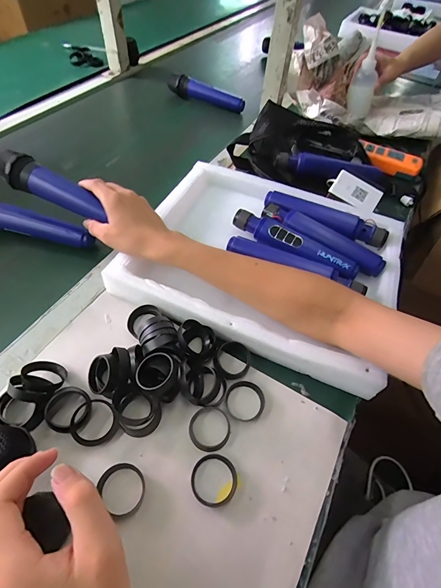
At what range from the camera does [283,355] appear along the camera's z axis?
1.180 ft

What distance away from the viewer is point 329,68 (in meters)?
0.713

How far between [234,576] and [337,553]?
0.584 ft

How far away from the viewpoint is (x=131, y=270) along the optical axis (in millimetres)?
398

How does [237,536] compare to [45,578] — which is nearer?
[45,578]

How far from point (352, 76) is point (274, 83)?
0.202 metres

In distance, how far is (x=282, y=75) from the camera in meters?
0.690

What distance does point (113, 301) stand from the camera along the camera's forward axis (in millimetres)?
415

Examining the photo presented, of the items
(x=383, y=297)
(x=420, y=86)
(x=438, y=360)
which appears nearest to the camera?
(x=438, y=360)

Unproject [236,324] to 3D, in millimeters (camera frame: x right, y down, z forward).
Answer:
(19, 35, 363)

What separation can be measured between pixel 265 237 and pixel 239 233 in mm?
49

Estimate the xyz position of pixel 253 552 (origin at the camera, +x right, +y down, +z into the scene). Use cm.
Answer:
(3.0, 23.0, 27.8)

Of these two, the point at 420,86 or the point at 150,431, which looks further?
the point at 420,86

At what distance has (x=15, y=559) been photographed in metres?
0.171

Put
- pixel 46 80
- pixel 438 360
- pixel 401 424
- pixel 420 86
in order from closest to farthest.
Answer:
pixel 438 360, pixel 401 424, pixel 46 80, pixel 420 86

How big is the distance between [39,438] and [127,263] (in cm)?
21.4

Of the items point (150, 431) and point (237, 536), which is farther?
point (150, 431)

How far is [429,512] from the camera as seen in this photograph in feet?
0.904

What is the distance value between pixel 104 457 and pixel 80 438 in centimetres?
3.1

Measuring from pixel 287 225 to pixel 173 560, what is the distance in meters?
0.407

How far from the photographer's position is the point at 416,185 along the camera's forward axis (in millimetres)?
643

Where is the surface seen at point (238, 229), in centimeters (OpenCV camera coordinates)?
(2.7, -9.8, 47.8)

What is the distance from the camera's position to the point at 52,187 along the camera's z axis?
0.422m
